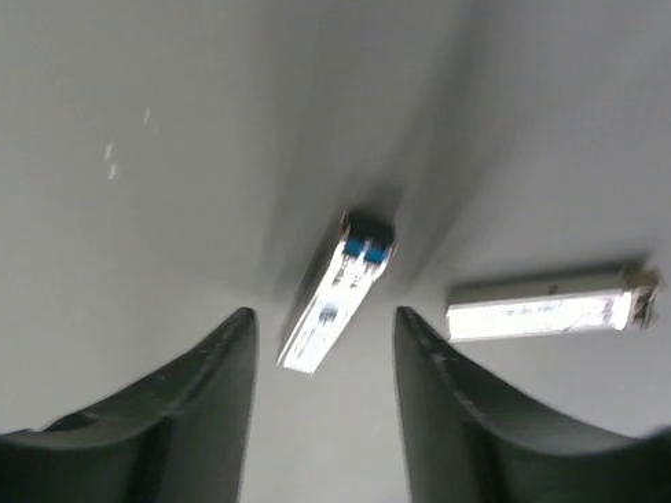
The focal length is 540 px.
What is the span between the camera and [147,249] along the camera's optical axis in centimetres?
15.0

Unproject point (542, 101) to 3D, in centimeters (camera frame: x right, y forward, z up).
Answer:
(4.6, 11.8, 3.3)

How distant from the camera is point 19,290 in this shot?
162 mm

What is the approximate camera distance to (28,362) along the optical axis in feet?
0.61

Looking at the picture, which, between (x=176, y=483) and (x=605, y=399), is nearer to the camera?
(x=176, y=483)

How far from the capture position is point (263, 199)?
0.452ft

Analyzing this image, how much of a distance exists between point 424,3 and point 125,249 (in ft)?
0.33

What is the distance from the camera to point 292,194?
0.448ft

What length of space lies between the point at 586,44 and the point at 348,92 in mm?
50

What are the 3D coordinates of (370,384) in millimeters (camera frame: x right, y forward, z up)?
(12, 187, -46)

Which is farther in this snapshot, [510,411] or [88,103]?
[88,103]

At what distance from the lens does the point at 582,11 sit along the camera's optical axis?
0.347 ft

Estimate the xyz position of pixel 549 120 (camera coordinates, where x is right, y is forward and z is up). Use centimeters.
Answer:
(4.8, 12.1, 3.0)

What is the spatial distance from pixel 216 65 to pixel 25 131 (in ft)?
0.17

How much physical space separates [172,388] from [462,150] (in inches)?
3.25

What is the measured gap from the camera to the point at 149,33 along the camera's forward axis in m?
0.11

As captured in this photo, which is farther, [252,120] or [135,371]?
[135,371]

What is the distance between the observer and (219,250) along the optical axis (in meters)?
0.15

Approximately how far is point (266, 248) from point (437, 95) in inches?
2.41

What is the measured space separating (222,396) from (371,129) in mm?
67

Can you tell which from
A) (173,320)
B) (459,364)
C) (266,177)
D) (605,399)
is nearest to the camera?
(459,364)

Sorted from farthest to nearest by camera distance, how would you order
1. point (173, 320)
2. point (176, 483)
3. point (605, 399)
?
point (605, 399), point (173, 320), point (176, 483)

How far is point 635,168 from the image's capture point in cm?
12.8
